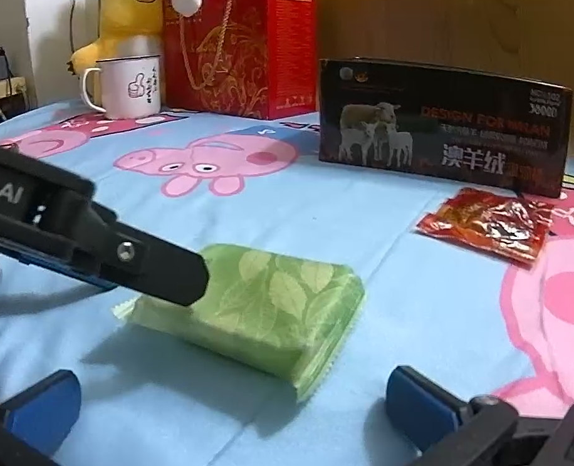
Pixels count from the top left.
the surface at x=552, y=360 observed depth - 15.6 cm
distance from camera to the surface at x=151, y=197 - 30.6 cm
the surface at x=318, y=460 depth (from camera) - 12.5 cm
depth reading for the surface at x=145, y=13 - 60.4 cm
